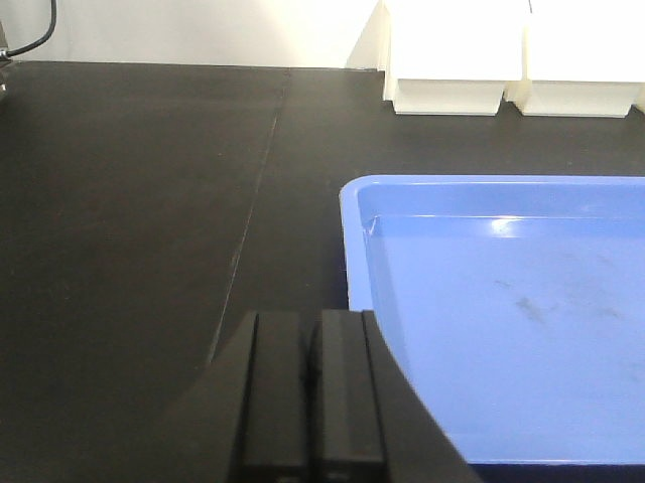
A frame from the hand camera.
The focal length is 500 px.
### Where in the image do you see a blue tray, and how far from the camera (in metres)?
[504, 323], 0.325 m

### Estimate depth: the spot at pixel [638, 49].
0.605 m.

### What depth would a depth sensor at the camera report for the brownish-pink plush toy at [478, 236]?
Not in frame.

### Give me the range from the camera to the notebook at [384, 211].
Not in this picture.

